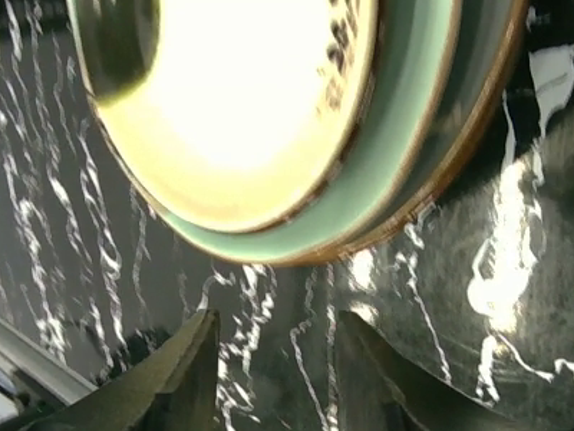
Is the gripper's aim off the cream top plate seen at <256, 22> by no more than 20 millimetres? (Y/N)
N
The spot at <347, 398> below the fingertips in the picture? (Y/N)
Y
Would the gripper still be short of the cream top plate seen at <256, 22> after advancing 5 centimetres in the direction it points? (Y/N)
Y
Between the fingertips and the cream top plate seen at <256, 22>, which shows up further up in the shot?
the cream top plate seen at <256, 22>
